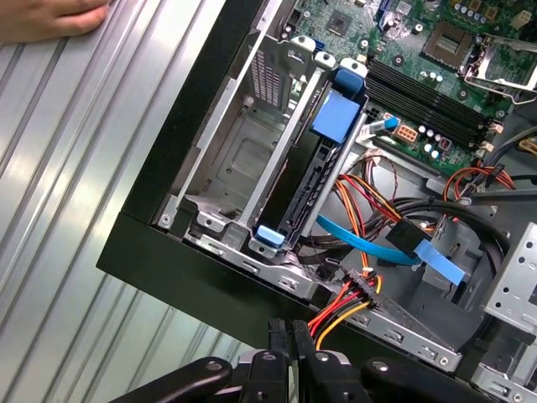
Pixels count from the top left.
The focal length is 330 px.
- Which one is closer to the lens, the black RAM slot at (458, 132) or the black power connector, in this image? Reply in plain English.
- Of the black RAM slot at (458, 132) and the black power connector, the lower depth value goes to the black power connector.
